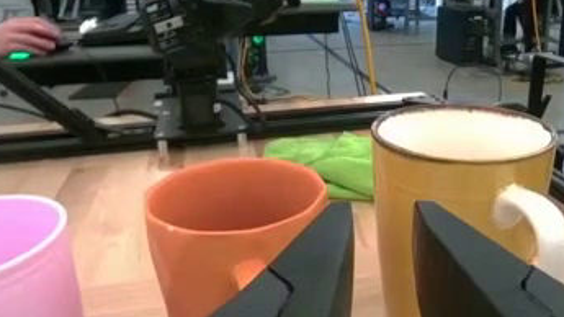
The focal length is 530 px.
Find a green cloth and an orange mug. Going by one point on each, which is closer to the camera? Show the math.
Green cloth: at (337, 157), depth: about 63.2 cm
Orange mug: at (232, 206), depth: about 30.1 cm
Depths: 30.1 < 63.2
Closer to the camera: orange mug
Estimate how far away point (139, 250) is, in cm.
48.9
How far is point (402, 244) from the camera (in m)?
0.277
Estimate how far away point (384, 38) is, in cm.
524.2
